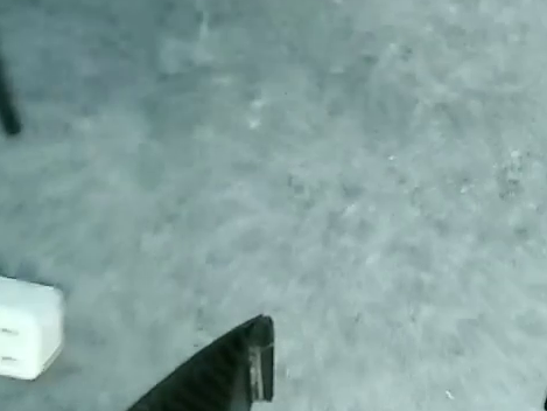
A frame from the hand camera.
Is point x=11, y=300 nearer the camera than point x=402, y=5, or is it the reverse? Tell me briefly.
Looks like point x=402, y=5.
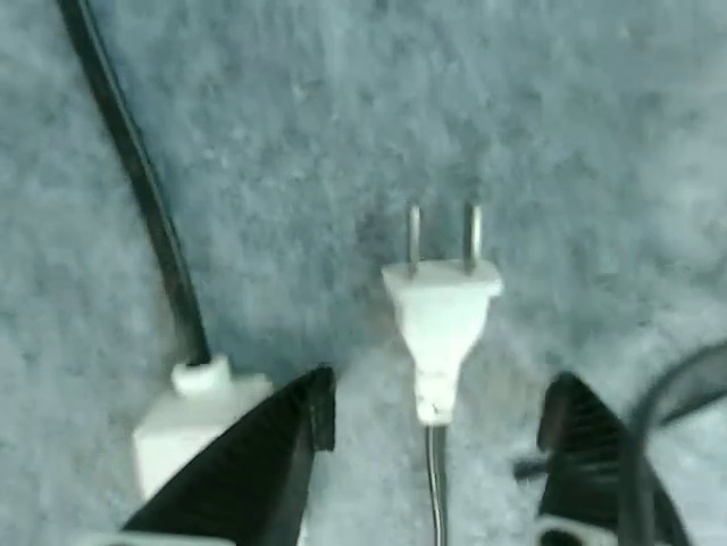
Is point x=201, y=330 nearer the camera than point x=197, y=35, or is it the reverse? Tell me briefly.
Looks like point x=197, y=35.
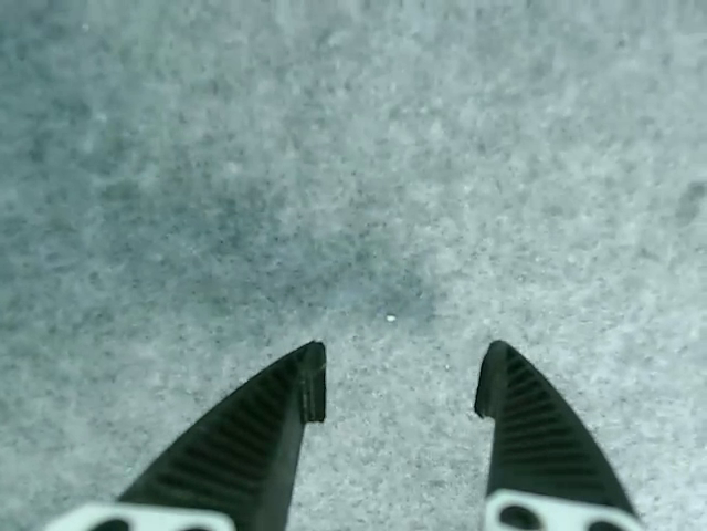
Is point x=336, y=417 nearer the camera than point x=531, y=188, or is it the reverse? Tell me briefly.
Looks like point x=531, y=188.
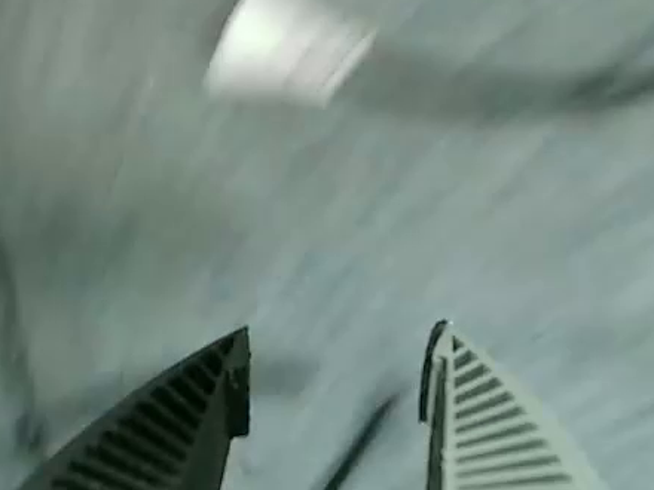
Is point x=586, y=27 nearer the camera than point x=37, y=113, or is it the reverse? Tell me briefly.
Looks like point x=586, y=27.
